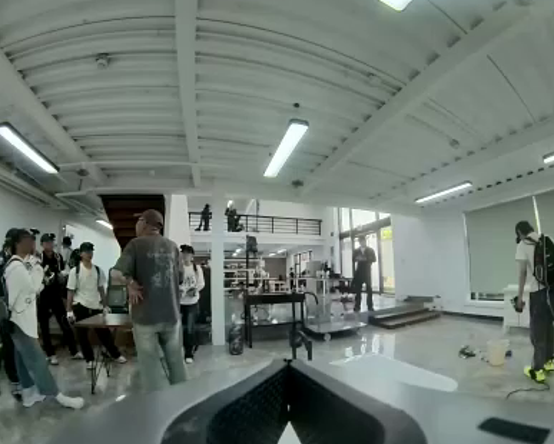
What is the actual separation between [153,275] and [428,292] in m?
6.267

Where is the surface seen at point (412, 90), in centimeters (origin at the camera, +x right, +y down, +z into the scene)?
(121.6, -123.9, 167.3)

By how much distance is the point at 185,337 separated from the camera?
257.6 centimetres

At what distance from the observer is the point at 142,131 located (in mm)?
2415

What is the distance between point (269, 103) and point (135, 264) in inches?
77.00

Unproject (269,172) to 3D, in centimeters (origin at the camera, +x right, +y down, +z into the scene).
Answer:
(-9.9, -67.7, 295.8)

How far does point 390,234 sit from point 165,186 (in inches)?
248.80

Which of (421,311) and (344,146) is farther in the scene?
(421,311)

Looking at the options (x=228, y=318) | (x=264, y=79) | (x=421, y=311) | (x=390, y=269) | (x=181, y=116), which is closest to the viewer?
(x=264, y=79)

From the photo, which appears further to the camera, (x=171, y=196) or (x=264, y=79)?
(x=171, y=196)

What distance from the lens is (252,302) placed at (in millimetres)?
3267

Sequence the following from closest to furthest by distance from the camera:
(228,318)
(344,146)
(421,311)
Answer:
(344,146) → (228,318) → (421,311)

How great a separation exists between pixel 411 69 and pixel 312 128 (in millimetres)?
1249

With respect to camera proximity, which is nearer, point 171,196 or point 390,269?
point 171,196

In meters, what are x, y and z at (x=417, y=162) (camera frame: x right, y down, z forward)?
(2.225, -1.011, 3.104)

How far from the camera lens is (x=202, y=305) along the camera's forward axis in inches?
144.87

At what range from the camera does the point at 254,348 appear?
3.070 m

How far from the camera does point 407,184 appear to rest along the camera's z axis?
3.921 metres

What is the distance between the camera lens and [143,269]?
1.460 meters

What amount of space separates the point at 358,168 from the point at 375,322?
3227mm

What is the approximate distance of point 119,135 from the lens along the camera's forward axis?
2.406m

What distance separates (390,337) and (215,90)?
14.516 ft

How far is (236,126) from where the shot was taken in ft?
8.271
